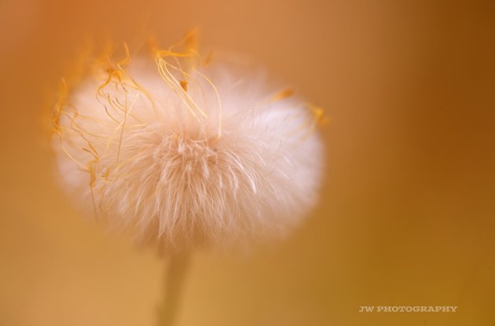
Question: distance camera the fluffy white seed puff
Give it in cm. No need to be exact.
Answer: 6

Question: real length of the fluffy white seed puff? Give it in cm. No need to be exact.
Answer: 3

